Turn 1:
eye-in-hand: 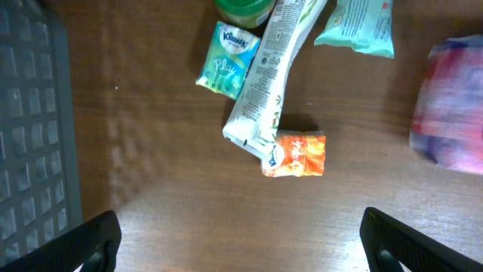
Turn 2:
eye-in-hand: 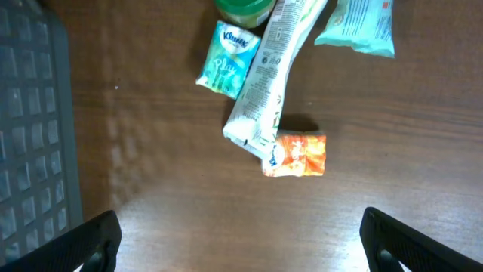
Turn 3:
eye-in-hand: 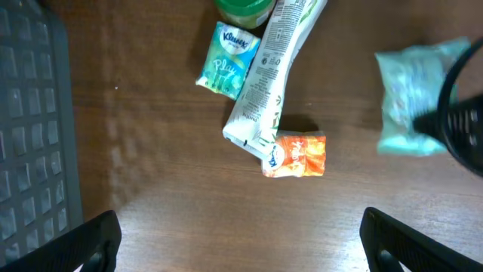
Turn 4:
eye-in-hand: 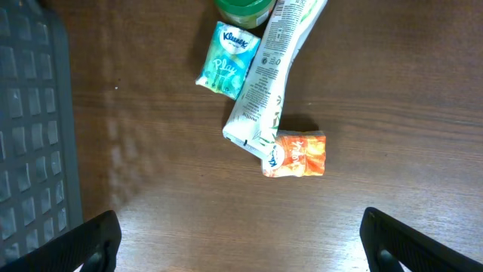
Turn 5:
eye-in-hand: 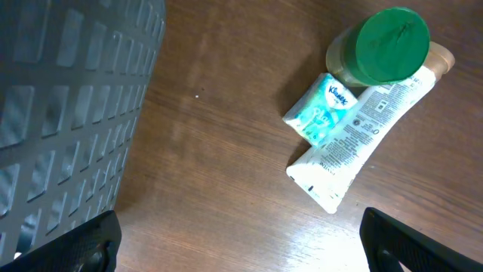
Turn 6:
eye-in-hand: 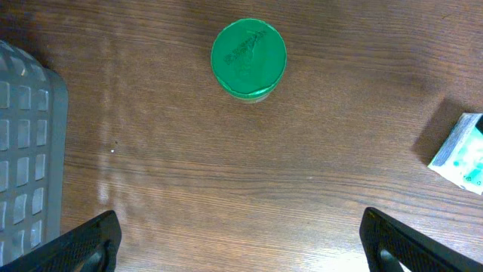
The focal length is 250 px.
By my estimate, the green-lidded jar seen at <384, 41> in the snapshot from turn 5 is 216 mm from the camera.
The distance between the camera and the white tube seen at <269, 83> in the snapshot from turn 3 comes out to 258 mm.
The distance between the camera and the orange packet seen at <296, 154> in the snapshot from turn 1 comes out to 290 mm.
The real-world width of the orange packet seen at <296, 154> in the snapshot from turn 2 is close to 60 mm.
